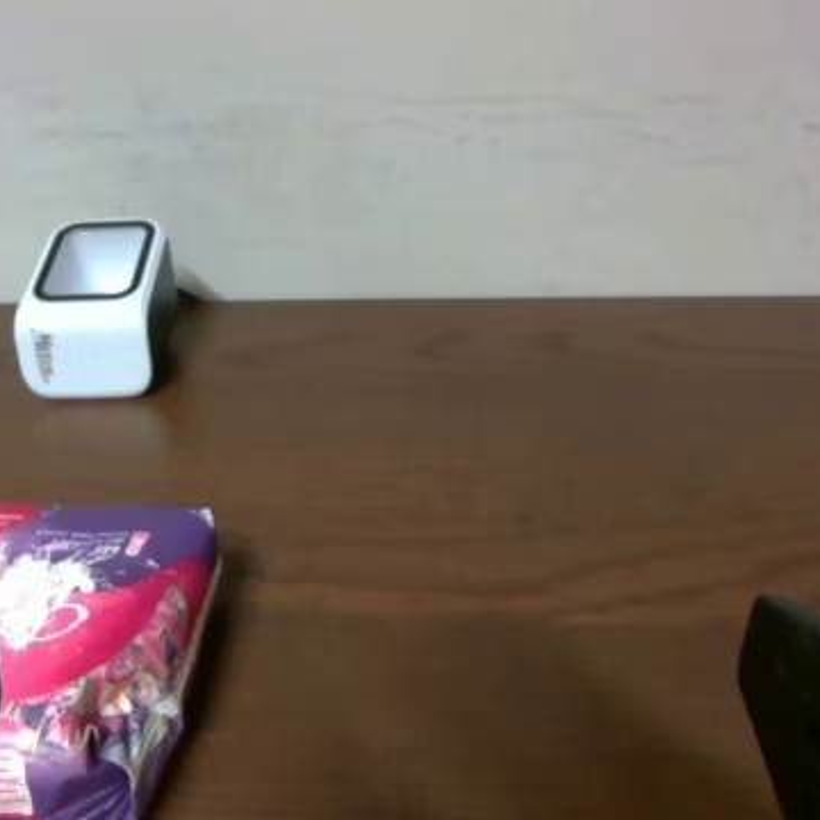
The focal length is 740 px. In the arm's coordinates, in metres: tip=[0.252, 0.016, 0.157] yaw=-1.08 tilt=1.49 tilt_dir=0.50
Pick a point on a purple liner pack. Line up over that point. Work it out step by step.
Purple liner pack: at (78, 579)
Where the gripper would land: below the image
Offset right in the image ≈ -0.102 m
Offset up in the image ≈ 0.130 m
Image right, in the arm's axes = (cos(yaw), sin(yaw)) = (cos(-1.08), sin(-1.08)) = (0.471, -0.882)
Image up, in the arm's axes = (-sin(yaw), cos(yaw)) = (0.882, 0.471)
Move = offset right · image right + offset up · image up = -0.102 · (0.471, -0.882) + 0.130 · (0.882, 0.471) = (0.067, 0.151) m
New position = tip + move = (0.252, 0.016) + (0.067, 0.151) = (0.319, 0.167) m
Distance to move = √(0.067² + 0.151²) = 0.165 m
Lined up to begin with (within 0.02 m)? 0.165 ≥ 0.02, so no
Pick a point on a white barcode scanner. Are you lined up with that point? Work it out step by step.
White barcode scanner: at (99, 304)
Where the gripper would land: below the image
Offset right in the image ≈ -0.169 m
Offset up in the image ≈ 0.376 m
Image right, in the arm's axes = (cos(yaw), sin(yaw)) = (cos(-1.08), sin(-1.08)) = (0.471, -0.882)
Image up, in the arm's axes = (-sin(yaw), cos(yaw)) = (0.882, 0.471)
Move = offset right · image right + offset up · image up = -0.169 · (0.471, -0.882) + 0.376 · (0.882, 0.471) = (0.252, 0.326) m
New position = tip + move = (0.252, 0.016) + (0.252, 0.326) = (0.504, 0.342) m
Distance to move = √(0.252² + 0.326²) = 0.412 m
Lined up (within 0.02 m)? 0.412 ≥ 0.02, so no
